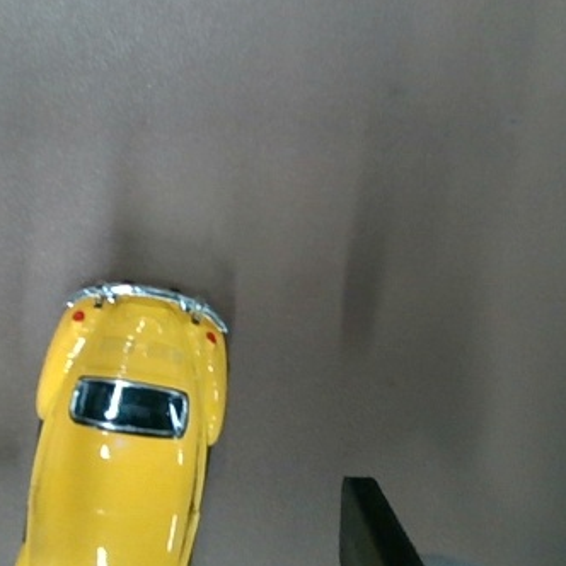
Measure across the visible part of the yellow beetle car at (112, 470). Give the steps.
True size ≈ 3.9 cm
Opposite edges: (35, 458), (203, 484)
Size in pixels = √((203 − 35)² + (484 − 458)²) = 170 px
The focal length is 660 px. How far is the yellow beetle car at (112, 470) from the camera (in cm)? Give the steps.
Distance from the camera = focal length × true size / size in pixels = 660 × 3.9 / 170 = 15.1 cm
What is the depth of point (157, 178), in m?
0.168
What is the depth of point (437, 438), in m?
0.179
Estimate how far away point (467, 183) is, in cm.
16.9
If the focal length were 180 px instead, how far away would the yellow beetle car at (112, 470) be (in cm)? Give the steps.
Distance from the camera = focal length × true size / size in pixels = 180 × 3.9 / 170 = 4.1 cm
